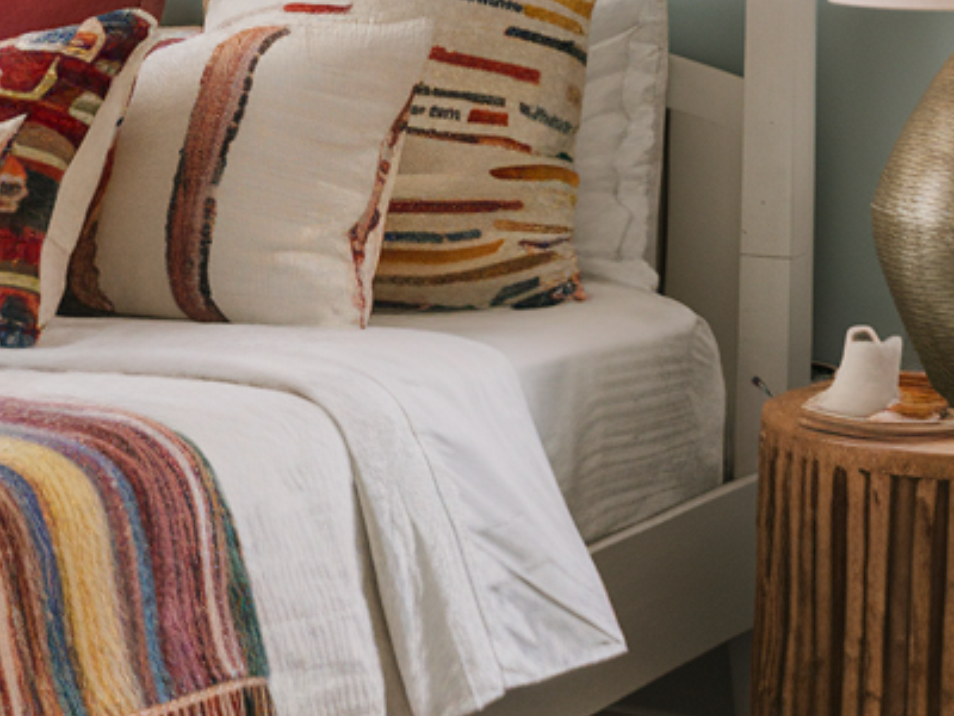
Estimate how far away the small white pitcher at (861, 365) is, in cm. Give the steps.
Edge pixels: (810, 402), (892, 402)
True size: about 8.8 cm
Size in the image = 892 - 810 = 82 px
Focal length: about 2700 px
Distance from the camera = focal length * true size / size in the image = 2700 * 8.8 / 82 = 289.8 cm
